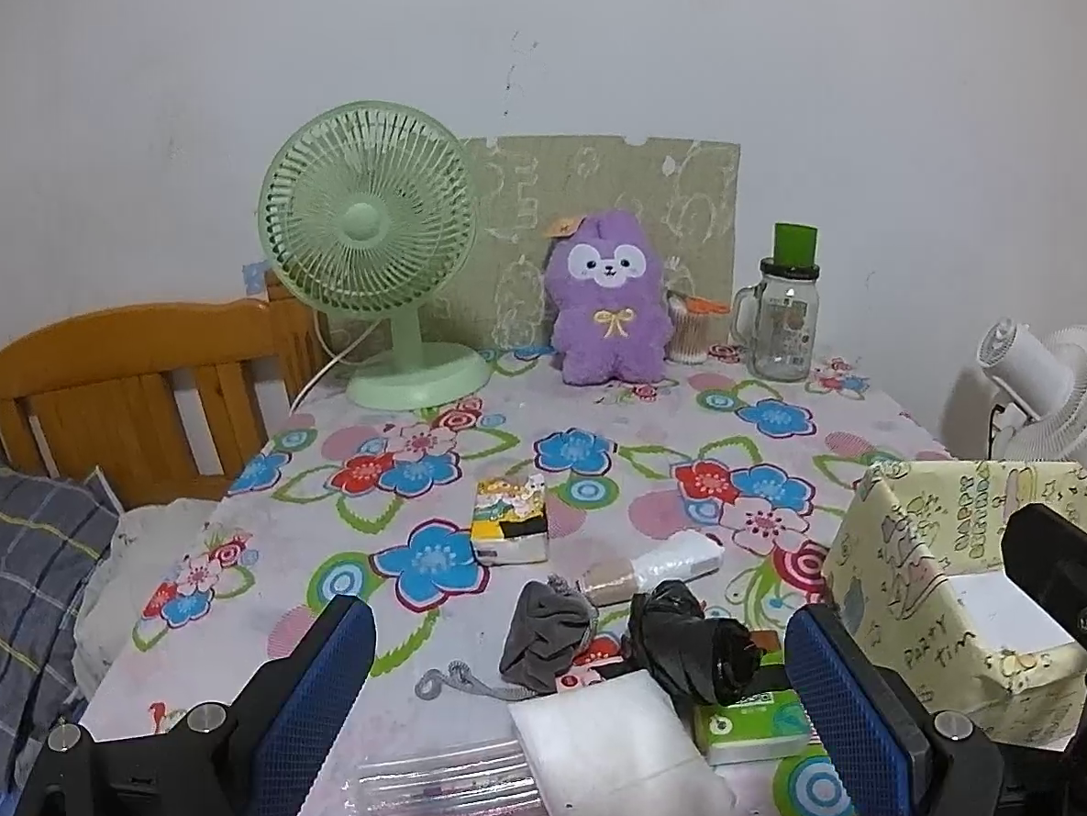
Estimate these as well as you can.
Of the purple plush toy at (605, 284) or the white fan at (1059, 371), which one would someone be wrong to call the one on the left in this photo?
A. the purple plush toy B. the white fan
B

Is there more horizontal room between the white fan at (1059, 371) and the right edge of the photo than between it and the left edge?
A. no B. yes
A

